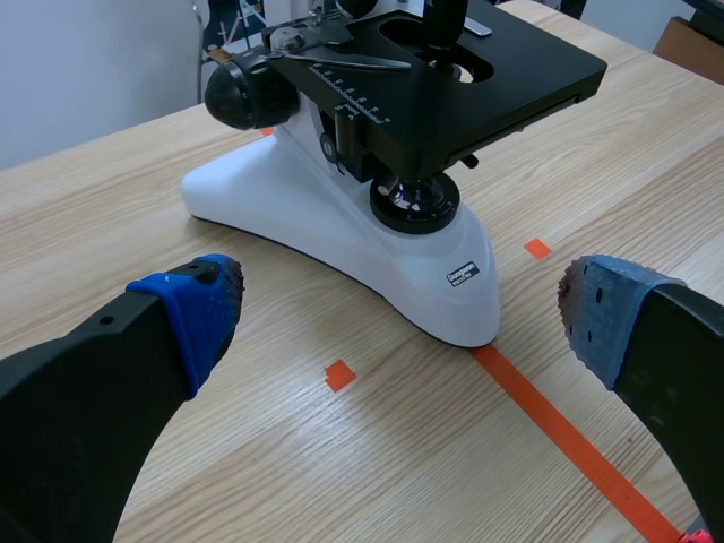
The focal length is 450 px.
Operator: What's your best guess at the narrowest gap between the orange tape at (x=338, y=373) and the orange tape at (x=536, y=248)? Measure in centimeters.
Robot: Around 20 centimetres
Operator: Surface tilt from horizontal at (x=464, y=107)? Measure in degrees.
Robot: Around 2°
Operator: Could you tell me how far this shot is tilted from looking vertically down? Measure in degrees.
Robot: Around 38°
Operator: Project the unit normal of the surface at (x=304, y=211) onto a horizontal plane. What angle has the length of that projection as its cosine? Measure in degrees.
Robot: Around 54°
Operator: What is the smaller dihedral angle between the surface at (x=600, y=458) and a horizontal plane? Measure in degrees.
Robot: Around 0°
